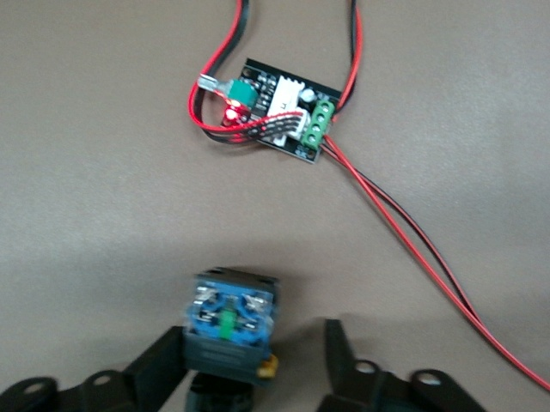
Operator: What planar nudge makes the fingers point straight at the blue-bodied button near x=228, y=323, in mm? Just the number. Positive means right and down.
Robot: [-9, -21]
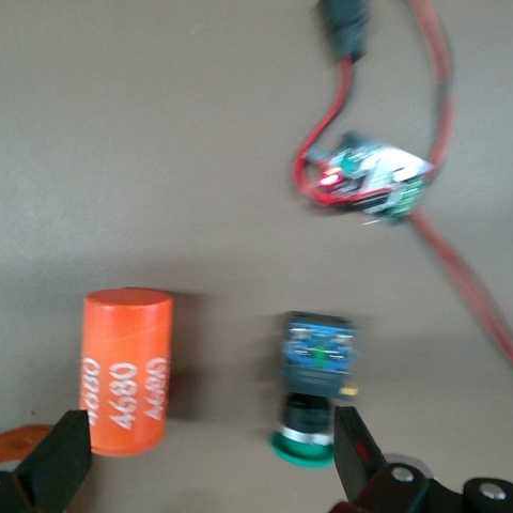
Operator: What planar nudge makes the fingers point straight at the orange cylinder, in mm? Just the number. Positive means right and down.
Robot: [-45, -7]
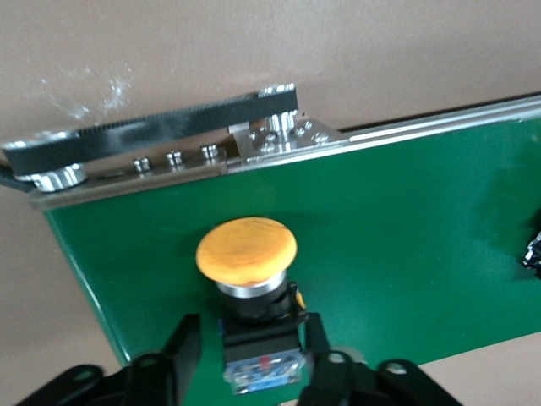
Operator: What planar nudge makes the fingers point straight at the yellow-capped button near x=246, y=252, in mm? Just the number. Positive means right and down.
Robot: [0, -46]
